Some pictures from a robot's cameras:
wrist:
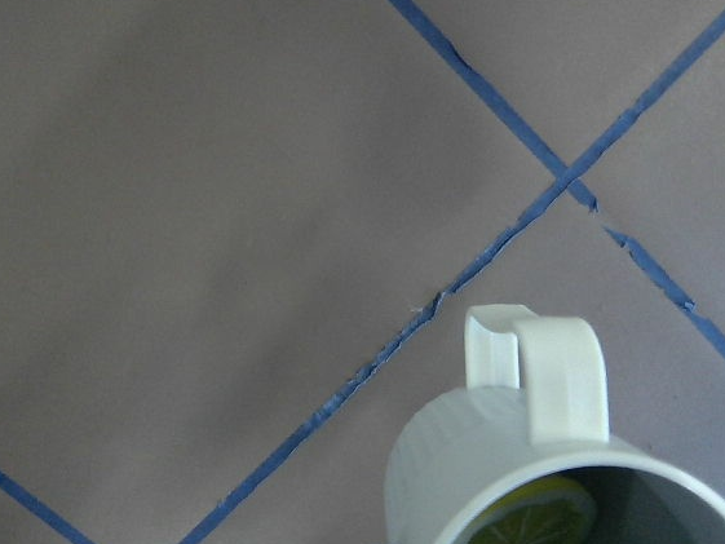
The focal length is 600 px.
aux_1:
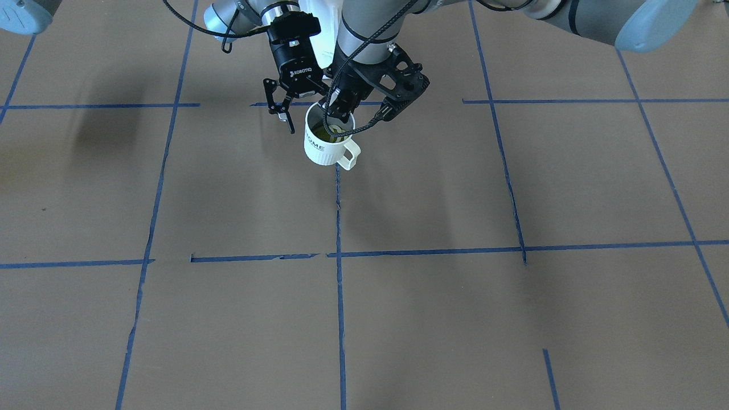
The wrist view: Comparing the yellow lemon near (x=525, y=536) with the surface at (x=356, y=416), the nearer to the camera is the yellow lemon near (x=525, y=536).
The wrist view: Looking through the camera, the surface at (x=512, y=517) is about 18.3 centimetres away.
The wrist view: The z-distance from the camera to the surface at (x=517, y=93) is 36.6 centimetres.
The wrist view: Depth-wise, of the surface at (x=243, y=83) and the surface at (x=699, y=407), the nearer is the surface at (x=243, y=83).
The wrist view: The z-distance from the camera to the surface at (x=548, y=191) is 37.8 centimetres.
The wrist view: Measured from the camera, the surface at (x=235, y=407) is 39.3 centimetres away.
